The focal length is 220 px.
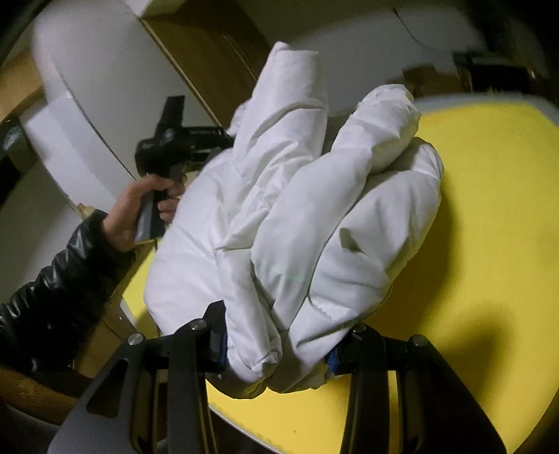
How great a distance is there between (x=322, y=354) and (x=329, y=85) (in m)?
2.208

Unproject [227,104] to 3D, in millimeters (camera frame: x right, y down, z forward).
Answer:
(-291, -724, 1042)

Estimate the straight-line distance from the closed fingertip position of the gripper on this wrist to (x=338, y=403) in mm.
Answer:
133

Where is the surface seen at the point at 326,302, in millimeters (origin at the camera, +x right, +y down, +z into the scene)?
(19, 28, 81)

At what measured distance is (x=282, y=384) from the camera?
8.2 centimetres

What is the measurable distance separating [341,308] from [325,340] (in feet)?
0.049

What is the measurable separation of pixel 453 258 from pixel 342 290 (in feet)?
0.648

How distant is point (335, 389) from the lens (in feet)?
0.523

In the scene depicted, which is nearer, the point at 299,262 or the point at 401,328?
the point at 299,262

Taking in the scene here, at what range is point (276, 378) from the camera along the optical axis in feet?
0.271

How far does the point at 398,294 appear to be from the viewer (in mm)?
195

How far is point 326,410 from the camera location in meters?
0.145

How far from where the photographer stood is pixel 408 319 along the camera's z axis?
0.172 metres

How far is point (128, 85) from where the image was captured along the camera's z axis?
1.884 ft

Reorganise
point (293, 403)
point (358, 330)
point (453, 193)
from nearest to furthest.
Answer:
point (358, 330), point (293, 403), point (453, 193)

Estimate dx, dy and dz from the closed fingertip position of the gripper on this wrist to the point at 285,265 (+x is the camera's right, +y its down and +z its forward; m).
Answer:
(0.002, -0.024, -0.047)

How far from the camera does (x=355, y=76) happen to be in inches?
58.71

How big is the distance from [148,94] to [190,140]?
75.7 cm

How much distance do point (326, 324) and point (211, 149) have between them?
0.283m

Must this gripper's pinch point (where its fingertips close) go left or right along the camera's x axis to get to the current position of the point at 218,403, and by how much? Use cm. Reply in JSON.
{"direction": "left", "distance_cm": 7.4}

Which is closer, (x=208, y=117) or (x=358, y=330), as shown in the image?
(x=358, y=330)

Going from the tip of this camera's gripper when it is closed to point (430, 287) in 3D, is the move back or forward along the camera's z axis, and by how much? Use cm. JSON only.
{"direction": "forward", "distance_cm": 4.9}

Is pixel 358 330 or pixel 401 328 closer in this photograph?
pixel 358 330

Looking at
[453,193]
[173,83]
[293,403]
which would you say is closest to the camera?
[293,403]

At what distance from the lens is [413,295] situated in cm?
18.5

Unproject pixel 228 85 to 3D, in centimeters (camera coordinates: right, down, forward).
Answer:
(-30.2, -88.6, 104.9)

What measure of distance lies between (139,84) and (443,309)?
114.2cm
